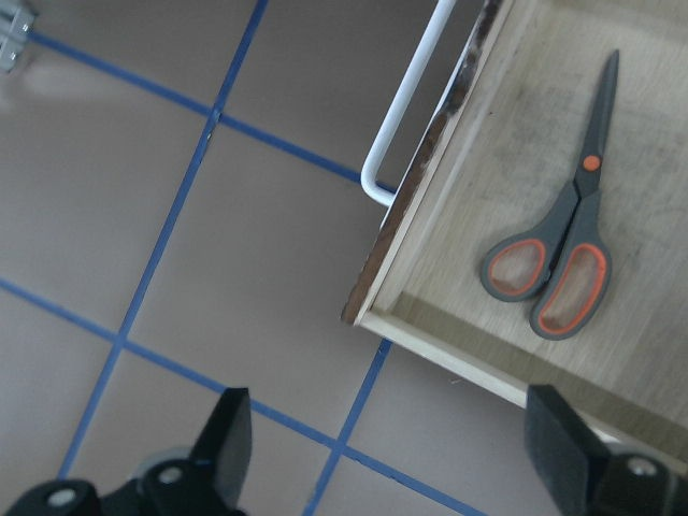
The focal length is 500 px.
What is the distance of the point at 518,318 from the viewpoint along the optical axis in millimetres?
347

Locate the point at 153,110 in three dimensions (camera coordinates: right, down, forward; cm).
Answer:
(-19.6, -14.7, 49.7)

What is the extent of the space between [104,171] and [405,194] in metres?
0.348

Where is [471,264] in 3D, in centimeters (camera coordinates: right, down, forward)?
(8.7, 0.6, 35.2)

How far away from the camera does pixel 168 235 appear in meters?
0.489

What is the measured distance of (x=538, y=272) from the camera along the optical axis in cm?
34.0

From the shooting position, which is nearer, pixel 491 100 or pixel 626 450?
pixel 626 450

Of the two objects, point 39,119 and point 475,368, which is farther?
point 39,119

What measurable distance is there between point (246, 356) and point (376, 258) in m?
0.215

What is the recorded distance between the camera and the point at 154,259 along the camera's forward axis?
0.491 metres

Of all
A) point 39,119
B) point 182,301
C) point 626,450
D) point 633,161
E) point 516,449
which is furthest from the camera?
point 39,119

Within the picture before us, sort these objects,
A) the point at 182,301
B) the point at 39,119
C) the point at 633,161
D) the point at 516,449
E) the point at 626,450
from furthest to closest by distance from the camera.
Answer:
the point at 39,119 → the point at 182,301 → the point at 516,449 → the point at 633,161 → the point at 626,450

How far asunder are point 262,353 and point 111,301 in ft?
0.545

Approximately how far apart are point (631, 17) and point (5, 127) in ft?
1.897

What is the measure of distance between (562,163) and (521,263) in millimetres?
74

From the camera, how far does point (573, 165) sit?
13.41 inches

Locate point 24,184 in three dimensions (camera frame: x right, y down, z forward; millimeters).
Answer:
(-335, -75, 512)

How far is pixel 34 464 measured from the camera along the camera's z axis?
49.7cm

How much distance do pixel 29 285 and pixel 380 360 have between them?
0.365 metres

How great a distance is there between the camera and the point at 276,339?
0.466m

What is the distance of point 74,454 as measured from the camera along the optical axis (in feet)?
1.610

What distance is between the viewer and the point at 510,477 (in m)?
0.441

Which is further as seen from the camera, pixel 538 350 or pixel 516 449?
pixel 516 449
